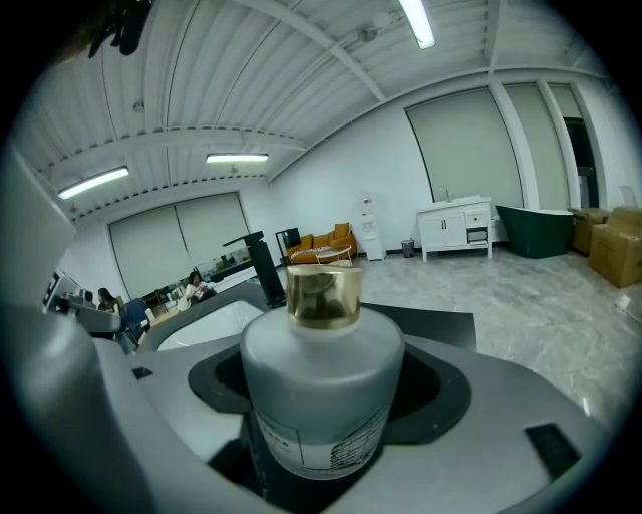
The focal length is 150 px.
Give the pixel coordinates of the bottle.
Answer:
[321, 387]

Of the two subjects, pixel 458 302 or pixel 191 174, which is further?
pixel 191 174

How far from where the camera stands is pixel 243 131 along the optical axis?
6.570ft

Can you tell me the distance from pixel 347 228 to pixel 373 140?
1873 mm

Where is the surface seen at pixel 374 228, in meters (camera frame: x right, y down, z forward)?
(0.943, -0.561, 2.660)

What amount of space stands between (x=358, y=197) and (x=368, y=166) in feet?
2.129

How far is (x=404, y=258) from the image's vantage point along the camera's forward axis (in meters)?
2.473

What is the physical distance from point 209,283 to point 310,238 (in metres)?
3.012

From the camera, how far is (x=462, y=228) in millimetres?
1586

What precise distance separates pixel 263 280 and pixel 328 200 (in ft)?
11.262

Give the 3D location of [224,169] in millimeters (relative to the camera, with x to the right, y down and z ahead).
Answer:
(-2451, -2233, 3050)

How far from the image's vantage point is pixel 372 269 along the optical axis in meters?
2.497

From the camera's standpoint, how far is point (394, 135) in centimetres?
208.6

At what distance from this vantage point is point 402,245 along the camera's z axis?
8.270 feet

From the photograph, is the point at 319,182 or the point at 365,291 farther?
the point at 319,182

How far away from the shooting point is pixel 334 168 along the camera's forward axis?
10.001 ft

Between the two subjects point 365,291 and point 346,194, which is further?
point 346,194

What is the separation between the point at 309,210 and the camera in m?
3.921
